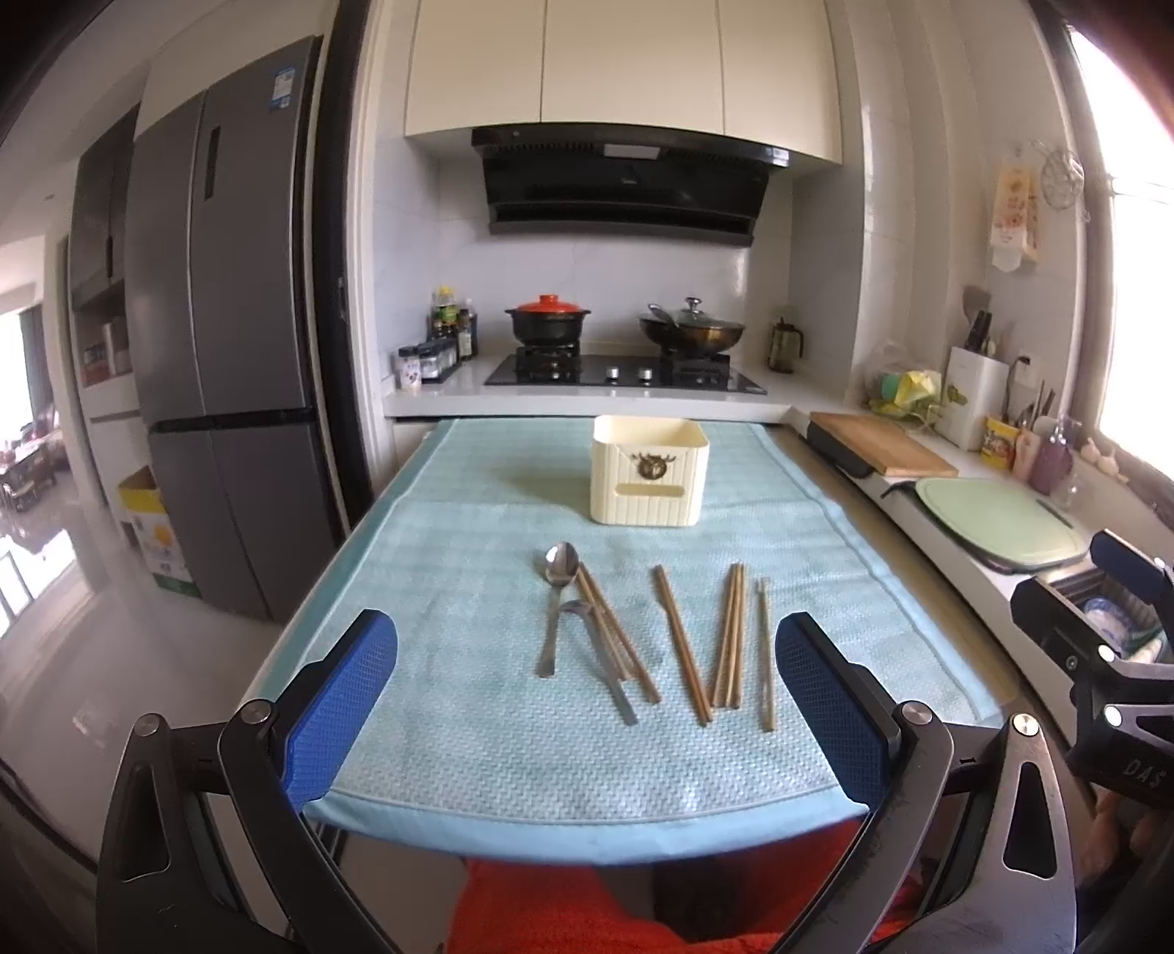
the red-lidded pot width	197 mm
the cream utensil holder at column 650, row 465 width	158 mm
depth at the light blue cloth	313 mm
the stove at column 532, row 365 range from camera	1235 mm
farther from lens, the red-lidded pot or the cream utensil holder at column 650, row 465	the red-lidded pot
